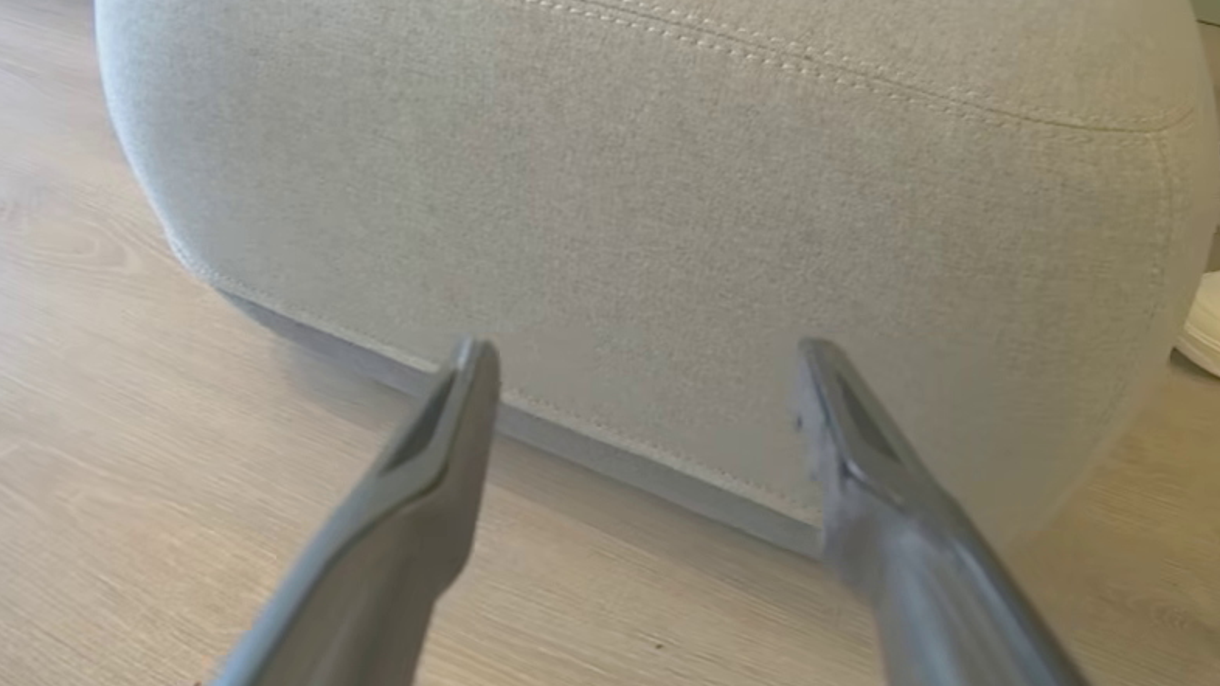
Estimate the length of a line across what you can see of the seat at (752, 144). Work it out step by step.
Actual size ~ 54.7 cm
Opposite edges: (120, 144), (1217, 144)
Size in the image = 1217 - 120 = 1097 px
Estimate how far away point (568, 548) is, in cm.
49.6
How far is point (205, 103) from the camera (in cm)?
38.3
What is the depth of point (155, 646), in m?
0.426
